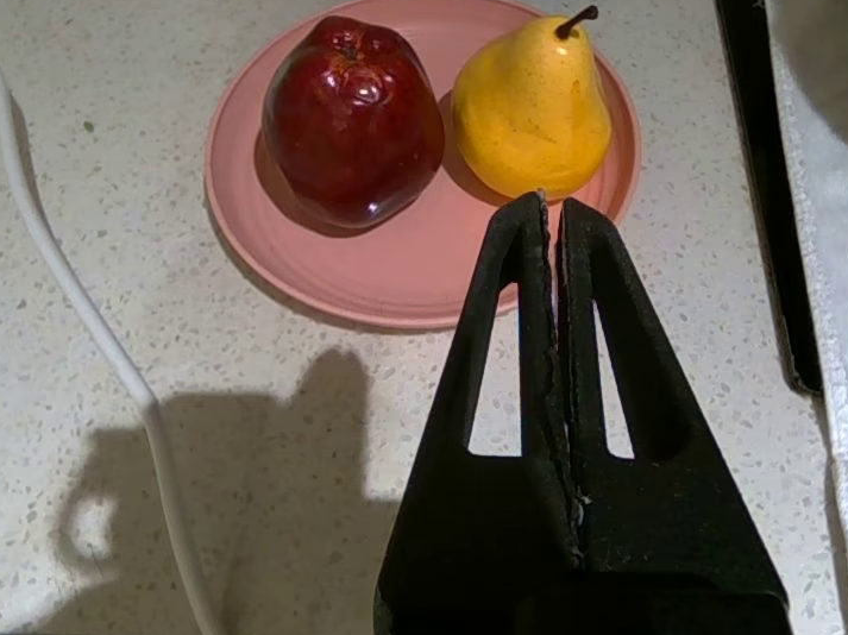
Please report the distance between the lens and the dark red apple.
27.7 centimetres

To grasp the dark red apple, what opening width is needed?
6.6 centimetres

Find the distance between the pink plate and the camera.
32.2 centimetres

